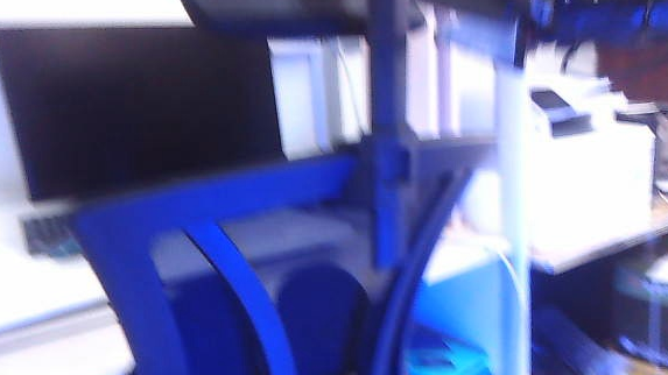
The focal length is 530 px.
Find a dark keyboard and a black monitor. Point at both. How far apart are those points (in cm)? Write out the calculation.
Dark keyboard: pixel (48, 238), depth ~ 105.7 cm
Black monitor: pixel (118, 107), depth ~ 113.8 cm
Offset across the image ~ 29.8 cm
Depth offset = 113.8 - 105.7 = 8.1 cm
Distance = sqrt(offset across the image**2 + depth offset**2) = sqrt(29.8**2 + 8.1**2) = 30.9 cm
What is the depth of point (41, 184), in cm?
108.9
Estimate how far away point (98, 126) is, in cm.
112.3
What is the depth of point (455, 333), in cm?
121.0
